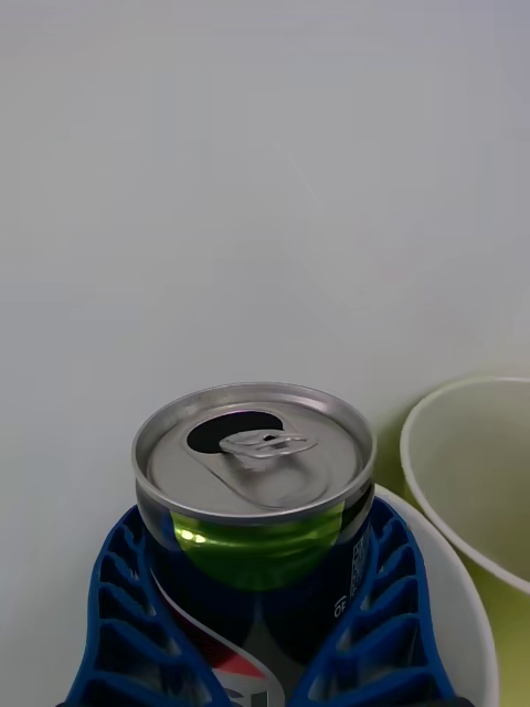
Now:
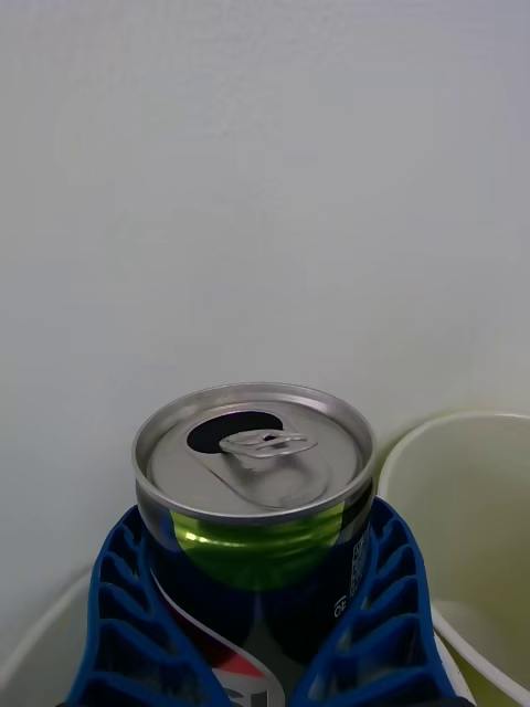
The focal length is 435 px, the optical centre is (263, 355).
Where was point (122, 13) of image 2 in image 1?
[199, 94]
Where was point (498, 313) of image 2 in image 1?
[497, 295]
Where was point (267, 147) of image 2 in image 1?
[304, 177]
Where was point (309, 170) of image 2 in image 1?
[336, 192]
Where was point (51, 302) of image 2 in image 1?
[152, 302]
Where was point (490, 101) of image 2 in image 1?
[482, 123]
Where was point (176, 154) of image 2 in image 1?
[237, 188]
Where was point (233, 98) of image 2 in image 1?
[278, 144]
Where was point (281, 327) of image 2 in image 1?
[316, 314]
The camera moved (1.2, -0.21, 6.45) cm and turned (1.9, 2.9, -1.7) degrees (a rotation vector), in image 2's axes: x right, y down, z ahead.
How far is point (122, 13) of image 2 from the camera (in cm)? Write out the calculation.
In image 1: (199, 94)
Lens distortion: small
Without the rotation = (199, 94) rotated by (-1.9, -2.9, 1.7) degrees = (185, 109)
Parallax in y = 109 − 13 = 96 px
Pixels from centre = 109 − 355 = -246 px
Depth = (focal length × move down − pixels from centre × move ahead) / parallax = (435 × (-0.21) − (-246) × 6.45) / 96 = (-91.35 − (-1586.7)) / 96 = 1495.35 / 96 = 15.6 cm
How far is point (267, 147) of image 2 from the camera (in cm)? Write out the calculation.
In image 1: (304, 177)
Lens distortion: small
Without the rotation = (304, 177) rotated by (-1.9, -2.9, 1.7) degrees = (286, 195)
Parallax in y = 195 − 147 = 48 px
Pixels from centre = 195 − 355 = -160 px
Depth = (focal length × move down − pixels from centre × move ahead) / parallax = (435 × (-0.21) − (-160) × 6.45) / 48 = (-91.35 − (-1032)) / 48 = 940.65 / 48 = 19.6 cm
